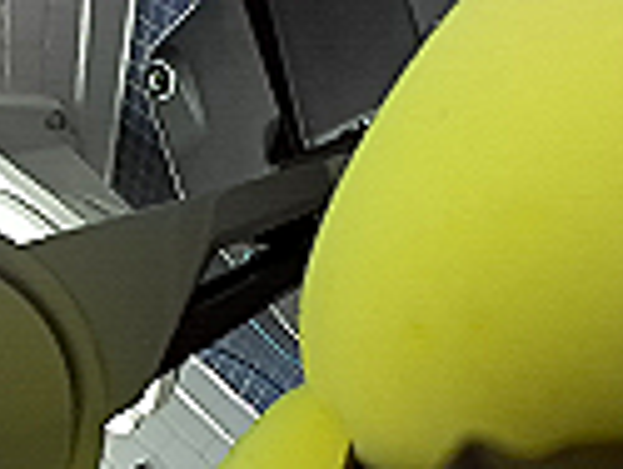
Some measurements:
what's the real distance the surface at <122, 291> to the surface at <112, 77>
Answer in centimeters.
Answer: ~107.4 centimeters
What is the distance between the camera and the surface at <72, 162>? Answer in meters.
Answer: ~1.056 meters
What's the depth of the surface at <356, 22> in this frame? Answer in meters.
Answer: ~0.490 meters
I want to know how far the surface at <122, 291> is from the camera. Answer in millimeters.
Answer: ~180 millimeters
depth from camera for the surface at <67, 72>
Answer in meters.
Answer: ~1.012 meters
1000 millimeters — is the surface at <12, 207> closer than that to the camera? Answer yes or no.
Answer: yes
